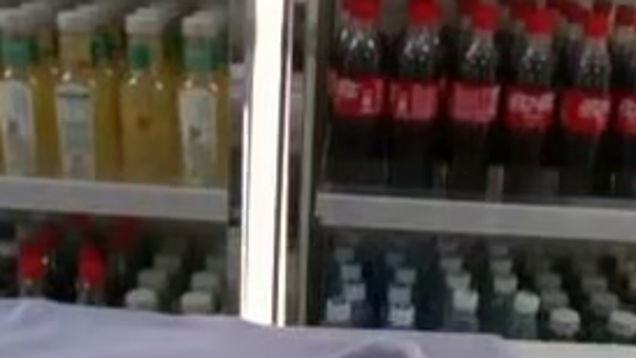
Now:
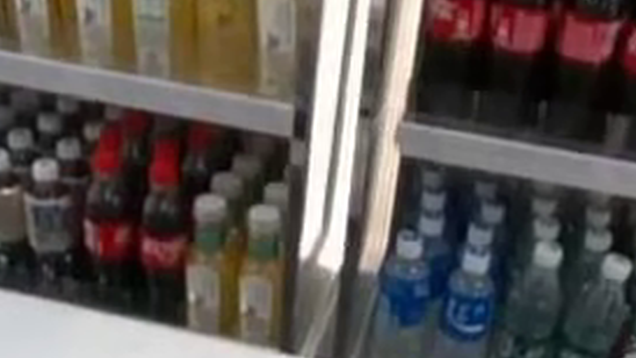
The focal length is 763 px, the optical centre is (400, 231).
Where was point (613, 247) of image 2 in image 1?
[520, 286]
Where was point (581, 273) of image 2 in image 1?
[495, 314]
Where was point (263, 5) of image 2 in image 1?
[183, 103]
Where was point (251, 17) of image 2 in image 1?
[172, 115]
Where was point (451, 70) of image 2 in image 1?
[357, 145]
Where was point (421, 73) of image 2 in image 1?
[330, 150]
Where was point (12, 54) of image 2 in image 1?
out of view
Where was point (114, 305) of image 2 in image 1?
out of view
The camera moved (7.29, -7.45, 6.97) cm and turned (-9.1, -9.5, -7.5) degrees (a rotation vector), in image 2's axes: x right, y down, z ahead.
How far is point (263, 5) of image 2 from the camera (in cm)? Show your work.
Match in image 1: (183, 103)
Lens distortion: small
Without the rotation = (183, 103) rotated by (9.1, 9.5, 7.5) degrees = (335, -40)
Shift in x = 335 - 263 = 72 px
Pixels from centre = 335 - 400 = -65 px
Depth = (focal length * move right - pixels from centre * move ahead) / shift = (763 * 7.29 - (-65) * 6.97) / 72 = (5562.27 - (-453.05)) / 72 = 6015.32 / 72 = 83.5 cm
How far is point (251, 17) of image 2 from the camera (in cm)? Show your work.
Match in image 1: (172, 115)
Lens distortion: small
Without the rotation = (172, 115) rotated by (9.1, 9.5, 7.5) degrees = (323, -28)
Shift in x = 323 - 251 = 72 px
Pixels from centre = 323 - 400 = -77 px
Depth = (focal length * move right - pixels from centre * move ahead) / shift = (763 * 7.29 - (-77) * 6.97) / 72 = (5562.27 - (-536.69)) / 72 = 6098.96 / 72 = 84.7 cm
